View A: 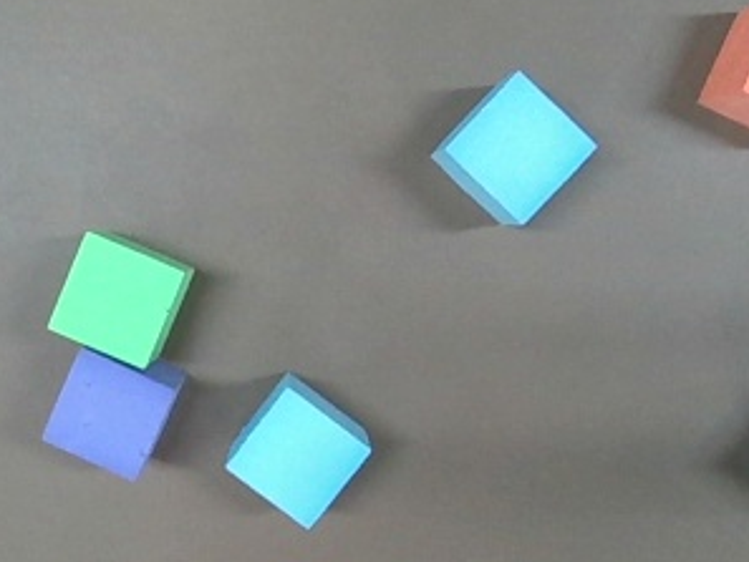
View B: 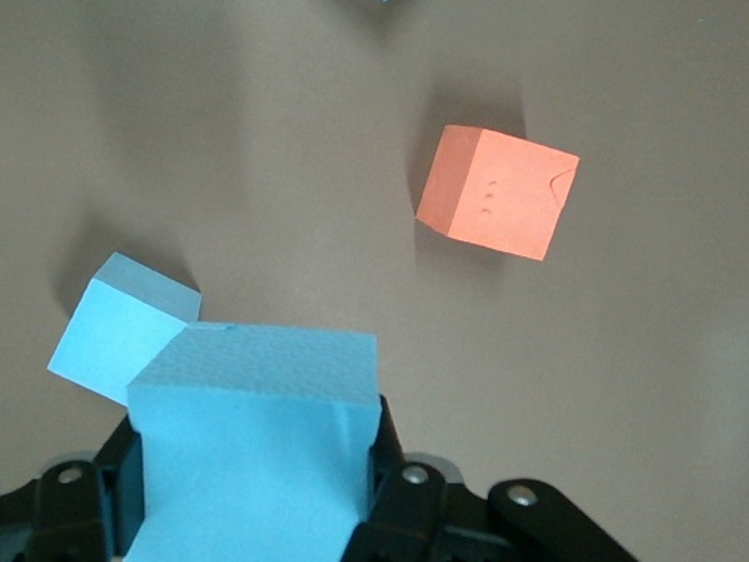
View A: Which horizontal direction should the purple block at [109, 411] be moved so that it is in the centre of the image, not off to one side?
right

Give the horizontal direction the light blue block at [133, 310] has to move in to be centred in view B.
right

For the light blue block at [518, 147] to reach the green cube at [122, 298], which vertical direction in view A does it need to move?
down

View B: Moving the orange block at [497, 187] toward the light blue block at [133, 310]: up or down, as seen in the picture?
down

